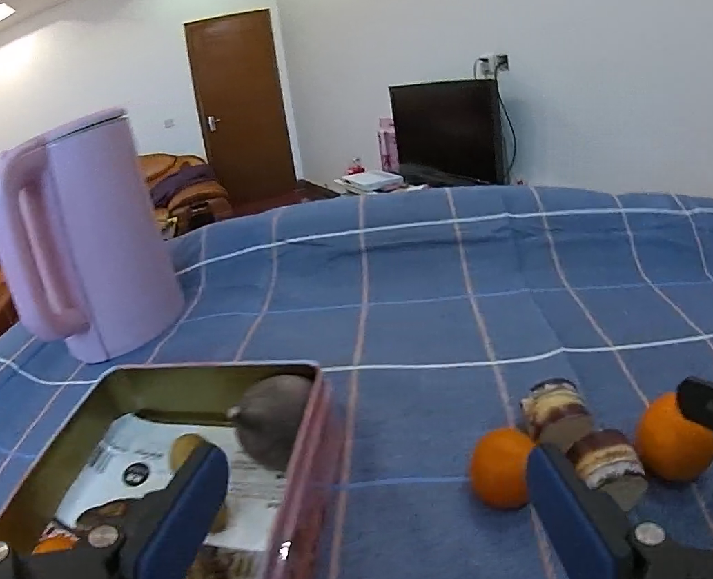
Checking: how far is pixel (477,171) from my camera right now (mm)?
1661
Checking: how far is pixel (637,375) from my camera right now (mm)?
223
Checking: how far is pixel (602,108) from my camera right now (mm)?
1140
